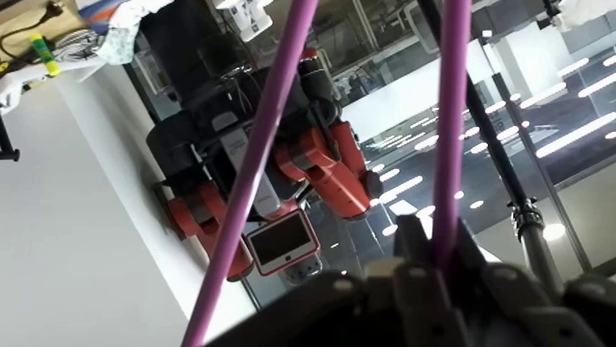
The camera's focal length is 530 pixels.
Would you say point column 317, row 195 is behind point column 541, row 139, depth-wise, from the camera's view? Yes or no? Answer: No
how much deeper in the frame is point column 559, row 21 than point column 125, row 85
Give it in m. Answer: About 1.12 meters
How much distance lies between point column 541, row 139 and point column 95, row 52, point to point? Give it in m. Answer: About 2.87 meters
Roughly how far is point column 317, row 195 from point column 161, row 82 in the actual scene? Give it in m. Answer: About 0.93 meters
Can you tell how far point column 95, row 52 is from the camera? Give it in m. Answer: About 1.75 meters
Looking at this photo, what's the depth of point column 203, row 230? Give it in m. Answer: About 2.24 meters
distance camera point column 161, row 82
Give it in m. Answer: About 1.88 meters
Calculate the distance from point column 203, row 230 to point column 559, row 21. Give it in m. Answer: About 2.99 meters
